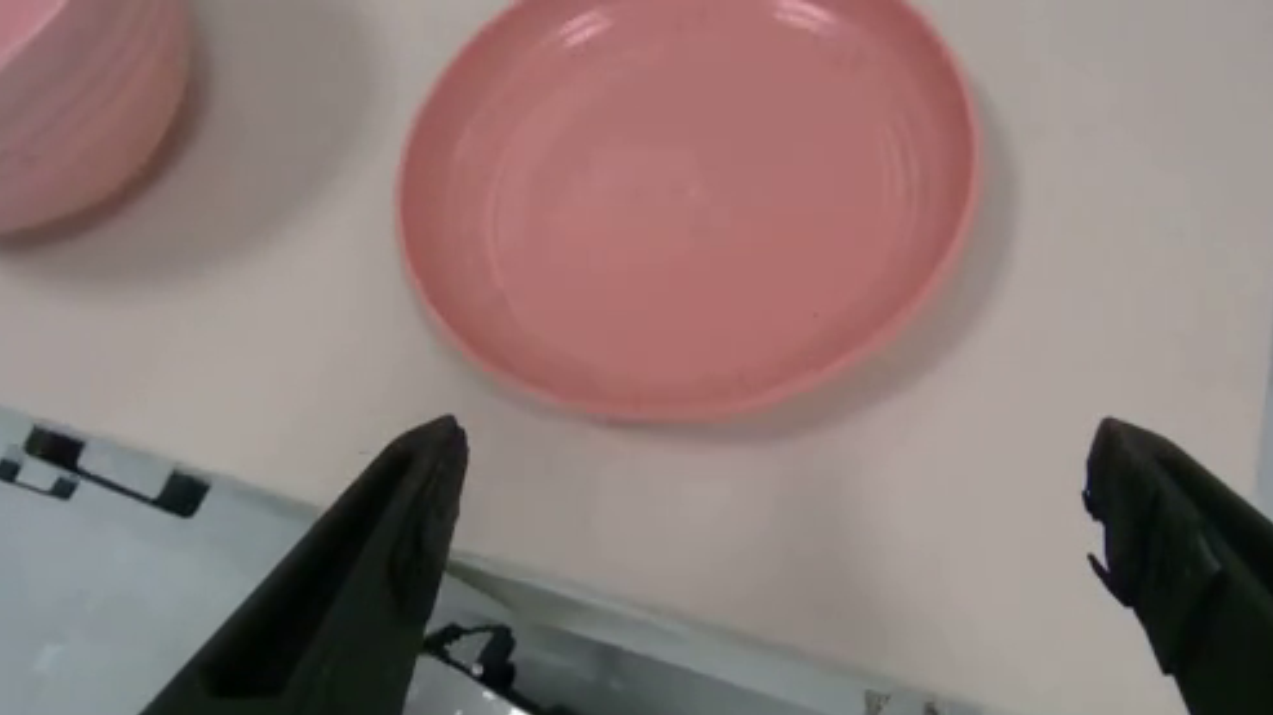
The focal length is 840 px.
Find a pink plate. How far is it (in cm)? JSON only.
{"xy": [693, 200], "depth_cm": 26.1}
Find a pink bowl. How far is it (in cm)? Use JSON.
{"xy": [21, 104], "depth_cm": 22.3}
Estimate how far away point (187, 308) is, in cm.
27.0
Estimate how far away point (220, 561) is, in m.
1.112
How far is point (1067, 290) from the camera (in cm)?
23.2
